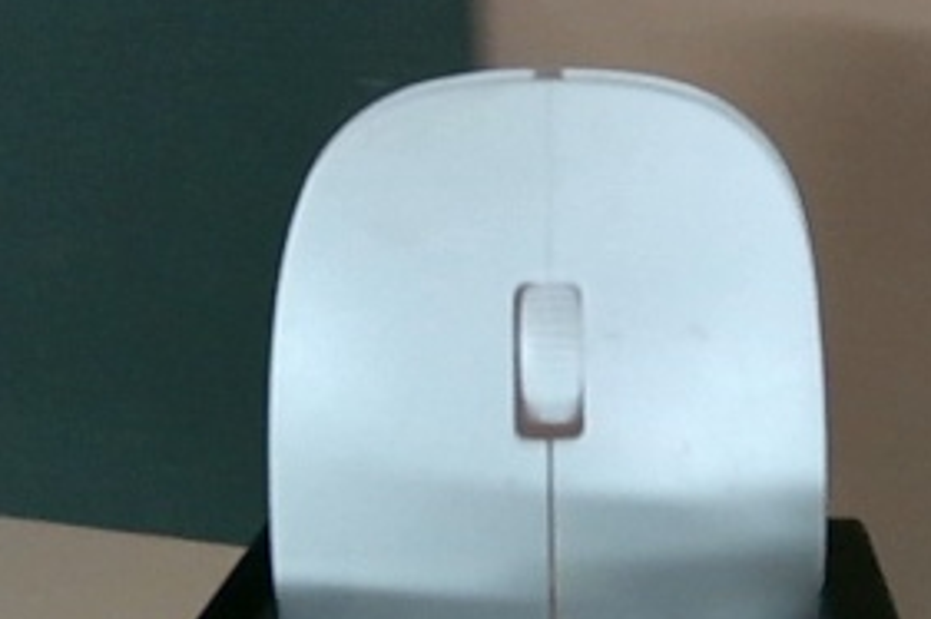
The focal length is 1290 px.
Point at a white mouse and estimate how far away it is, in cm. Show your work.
Position in the image: (548, 355)
Endpoints: (273, 493), (823, 493)
Size in pixels = 823 - 273 = 550 px
True size ≈ 5.7 cm
Depth = focal length · true size / size in pixels = 1290 · 5.7 / 550 = 13.4 cm
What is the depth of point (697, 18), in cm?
20.8
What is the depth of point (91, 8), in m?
0.23
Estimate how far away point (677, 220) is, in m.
0.13
